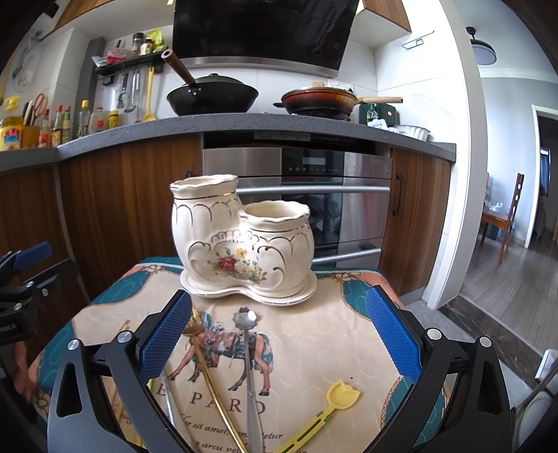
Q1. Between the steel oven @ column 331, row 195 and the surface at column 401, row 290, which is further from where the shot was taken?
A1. The surface at column 401, row 290

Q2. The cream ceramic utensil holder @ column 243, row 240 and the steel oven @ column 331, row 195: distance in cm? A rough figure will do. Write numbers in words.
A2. Forty-four centimetres

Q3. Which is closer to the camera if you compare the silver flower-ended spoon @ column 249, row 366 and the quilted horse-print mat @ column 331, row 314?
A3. The silver flower-ended spoon

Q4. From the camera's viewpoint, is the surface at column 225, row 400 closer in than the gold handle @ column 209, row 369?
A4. Yes

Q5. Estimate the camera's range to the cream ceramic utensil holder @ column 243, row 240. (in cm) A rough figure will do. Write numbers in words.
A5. Twenty-two centimetres

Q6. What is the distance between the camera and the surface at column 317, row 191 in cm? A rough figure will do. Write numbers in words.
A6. Fifty-five centimetres

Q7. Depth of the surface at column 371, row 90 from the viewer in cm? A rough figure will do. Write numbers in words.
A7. One hundred eight centimetres

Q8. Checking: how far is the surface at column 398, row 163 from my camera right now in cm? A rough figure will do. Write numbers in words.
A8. Sixty-four centimetres

